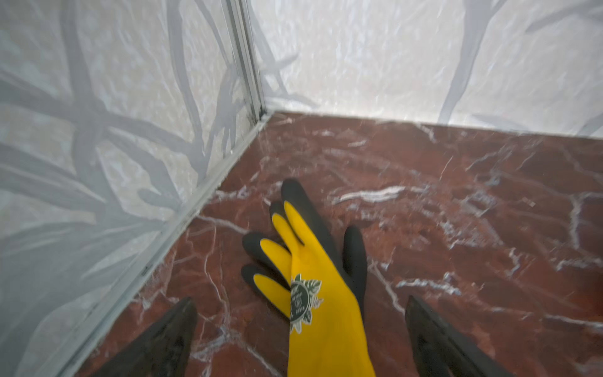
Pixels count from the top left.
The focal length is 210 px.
From the camera, how far is the glove in inches?
6.5

With a tolerance of 1 inch, is the gripper pointed at the glove?
Nope.

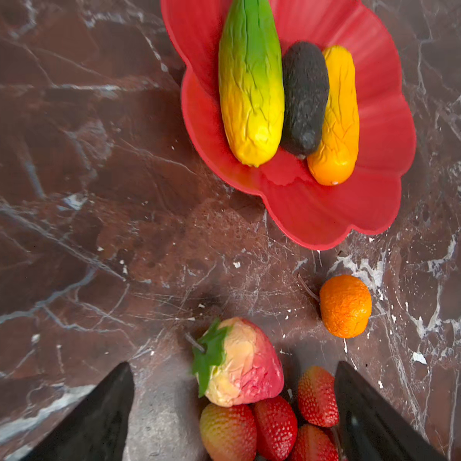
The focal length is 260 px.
From the camera, how far is the fruit bowl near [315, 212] in inches?
8.9

With a tolerance of 2 inches, is the gripper pointed at the fruit bowl?
Nope.

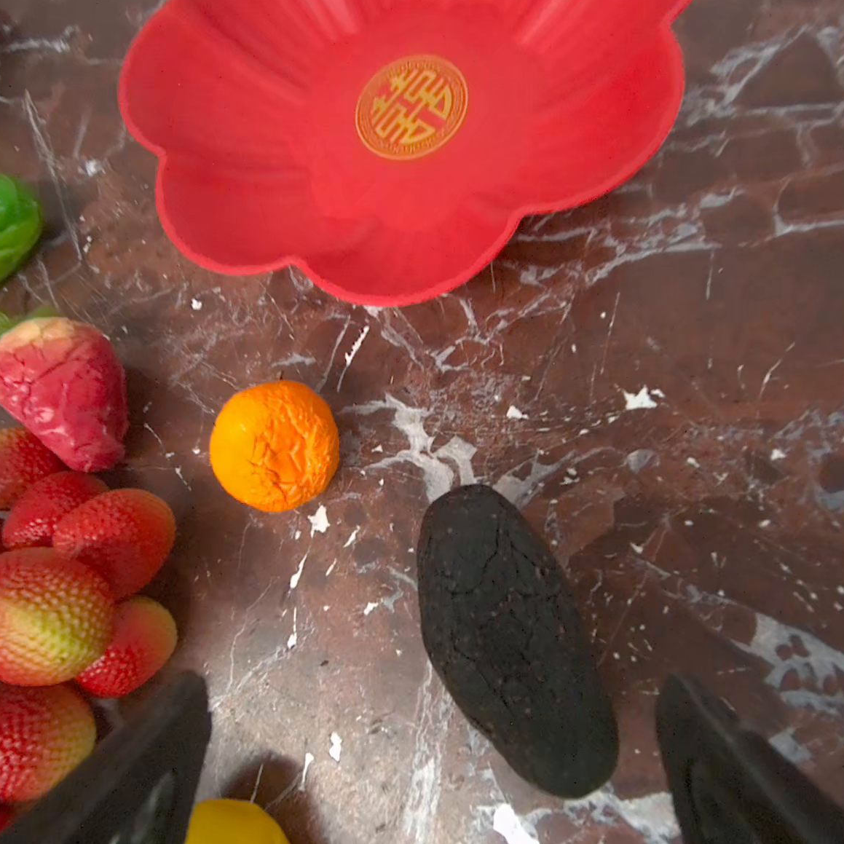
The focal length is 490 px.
From the camera, how far is the fruit bowl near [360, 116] in inches?
10.3

With a tolerance of 1.3 inches, is the gripper pointed at the yellow fruit near [273, 451]?
Nope.

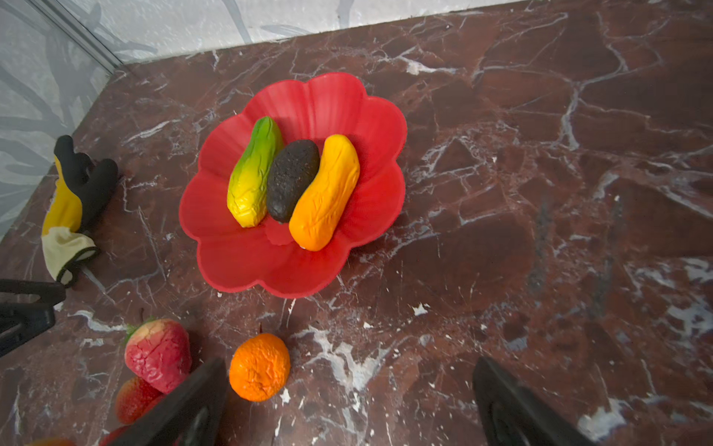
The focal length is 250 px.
From the camera, how far is the fruit bowl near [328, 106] in inches?
12.3

With a tolerance of 0.96 inches, is the gripper pointed at the avocado?
Nope.

